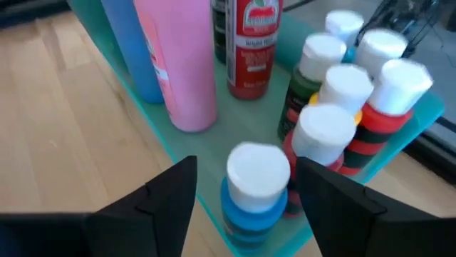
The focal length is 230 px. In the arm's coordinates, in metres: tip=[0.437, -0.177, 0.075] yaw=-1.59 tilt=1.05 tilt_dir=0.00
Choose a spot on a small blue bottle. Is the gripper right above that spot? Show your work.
Small blue bottle: pixel (254, 203)
Where the gripper would land: (249, 166)
Error right in the image ≈ 0.001 m
Error up in the image ≈ -0.018 m
Image right, in the arm's axes = (cos(yaw), sin(yaw)) = (cos(-1.59), sin(-1.59)) = (-0.019, -1.000)
Image up, in the arm's axes = (-sin(yaw), cos(yaw)) = (1.000, -0.019)
Move = error right · image right + error up · image up = 0.001 · (-0.019, -1.000) + (-0.018) · (1.000, -0.019) = (-0.018, -0.001) m
Target = tip + move = (0.437, -0.177) + (-0.018, -0.001) = (0.419, -0.178) m
Length of the move = √((-0.018)² + (-0.001)²) = 0.018 m
Lined up (within 0.02 m)? 0.018 < 0.02, so yes
